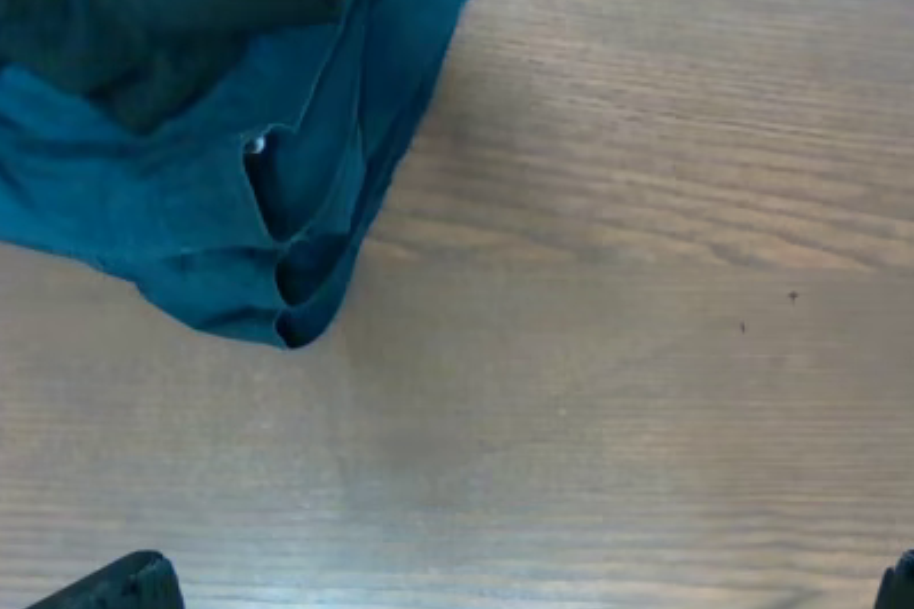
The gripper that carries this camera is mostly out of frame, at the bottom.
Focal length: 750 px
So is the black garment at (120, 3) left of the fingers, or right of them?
left

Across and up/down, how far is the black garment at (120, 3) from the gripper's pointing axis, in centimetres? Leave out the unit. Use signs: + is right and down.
(-15.7, -6.0)

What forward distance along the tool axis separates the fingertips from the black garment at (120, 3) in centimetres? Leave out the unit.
23.5

